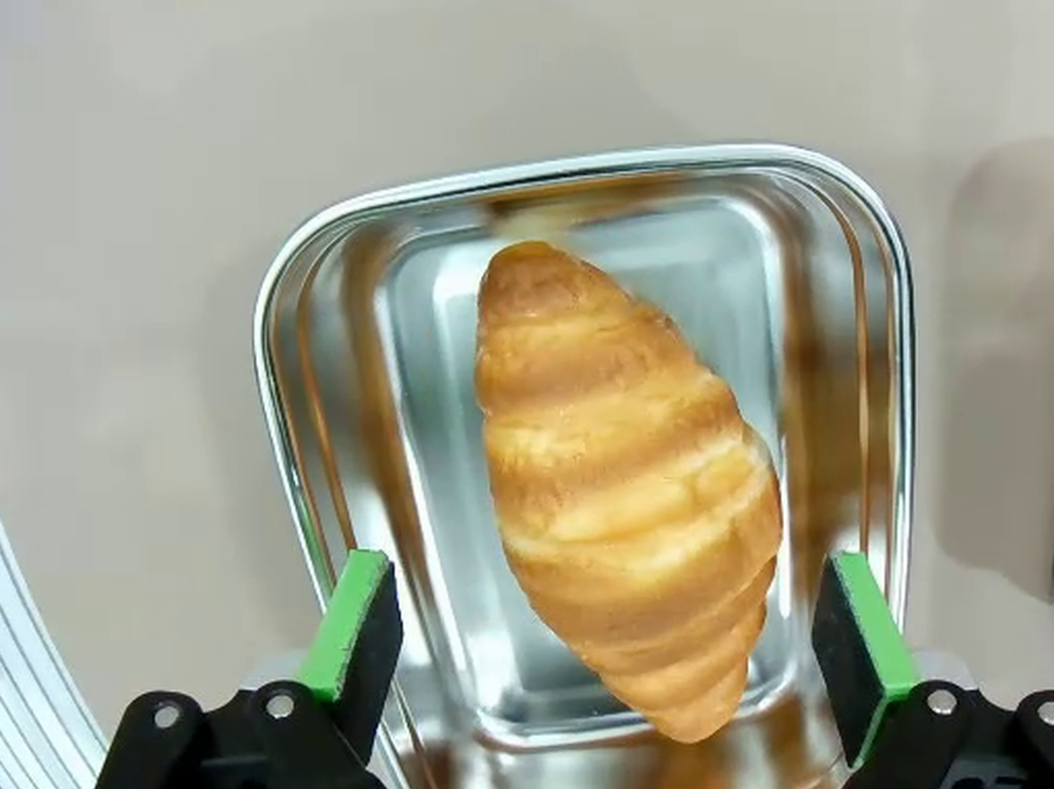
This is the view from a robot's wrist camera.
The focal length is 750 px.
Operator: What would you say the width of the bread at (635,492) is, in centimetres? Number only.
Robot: 6.3
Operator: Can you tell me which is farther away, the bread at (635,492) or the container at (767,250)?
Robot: container
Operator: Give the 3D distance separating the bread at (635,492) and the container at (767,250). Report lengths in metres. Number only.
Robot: 0.070
